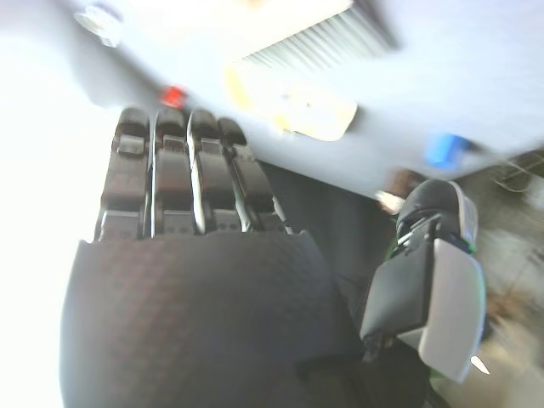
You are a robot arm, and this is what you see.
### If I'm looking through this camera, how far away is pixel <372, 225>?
The camera is 706 millimetres from pixel <372, 225>.

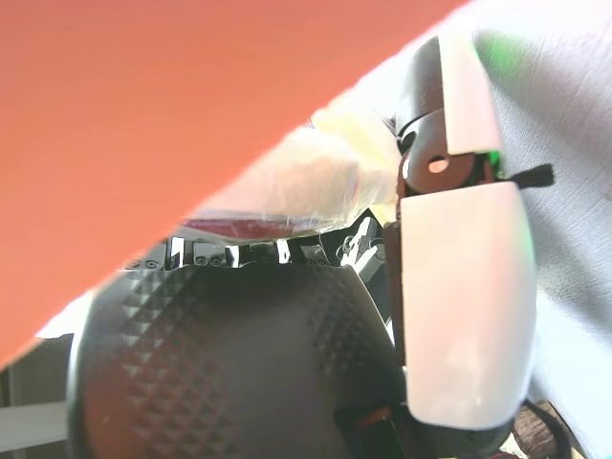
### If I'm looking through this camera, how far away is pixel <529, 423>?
The camera is 322 millimetres from pixel <529, 423>.

